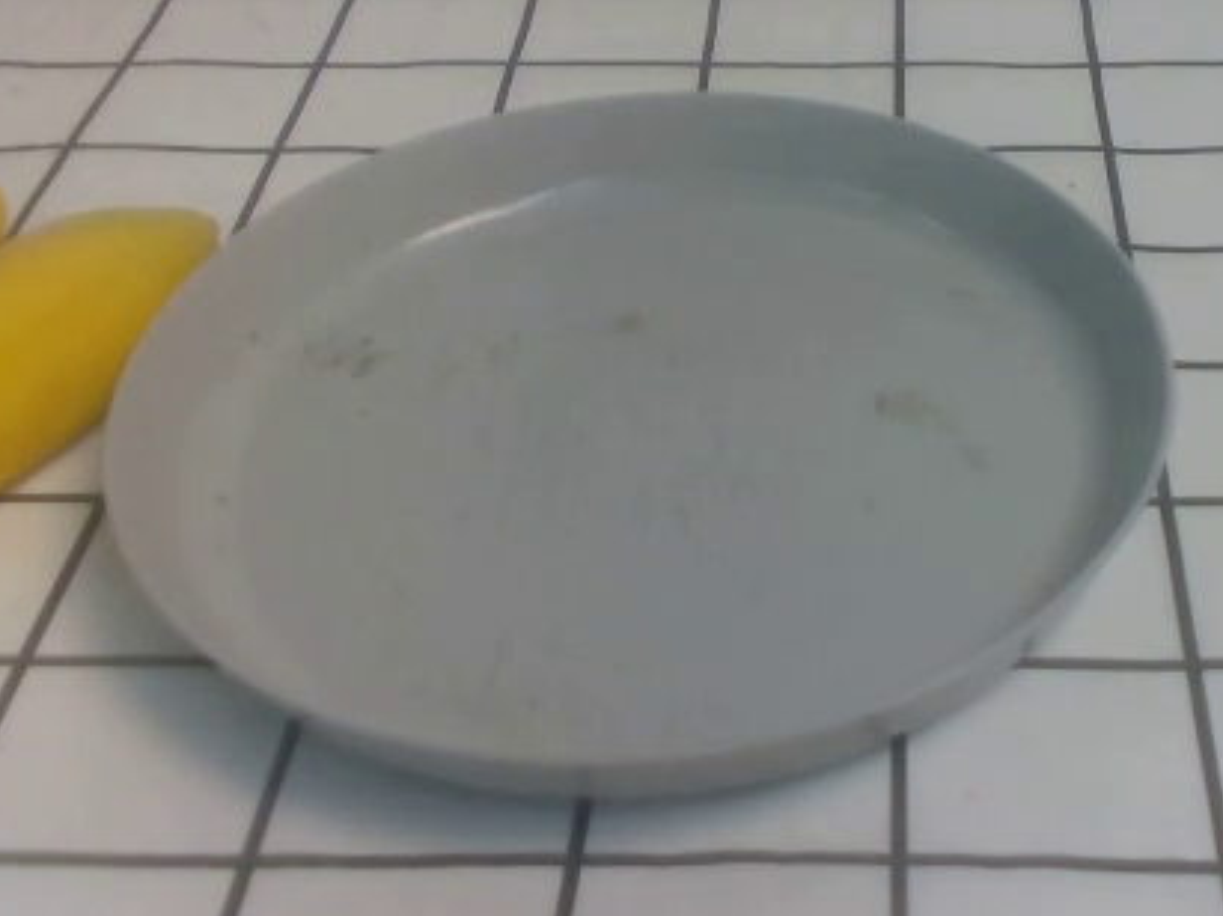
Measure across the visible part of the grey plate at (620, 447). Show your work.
True size ~ 19.1 cm
Edges: (108, 446), (1161, 446)
Size in the image = 1161 - 108 = 1053 px
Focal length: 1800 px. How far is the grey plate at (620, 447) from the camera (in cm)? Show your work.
Depth = focal length * true size / size in the image = 1800 * 19.1 / 1053 = 32.6 cm
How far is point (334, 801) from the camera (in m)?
0.291
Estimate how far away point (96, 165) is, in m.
0.440
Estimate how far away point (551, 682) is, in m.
0.307
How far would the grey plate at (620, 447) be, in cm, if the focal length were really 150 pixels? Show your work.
Depth = focal length * true size / size in the image = 150 * 19.1 / 1053 = 2.7 cm
